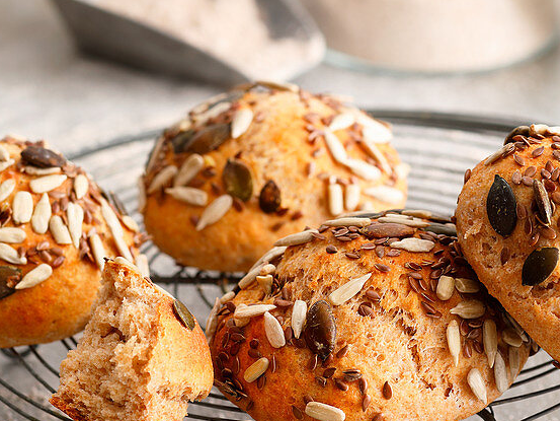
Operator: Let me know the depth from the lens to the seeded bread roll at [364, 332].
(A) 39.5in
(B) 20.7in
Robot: (B) 20.7in
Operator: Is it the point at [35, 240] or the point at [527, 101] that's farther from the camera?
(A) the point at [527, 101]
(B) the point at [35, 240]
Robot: (A) the point at [527, 101]
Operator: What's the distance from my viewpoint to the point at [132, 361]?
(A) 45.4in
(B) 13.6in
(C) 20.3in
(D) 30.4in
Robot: (C) 20.3in
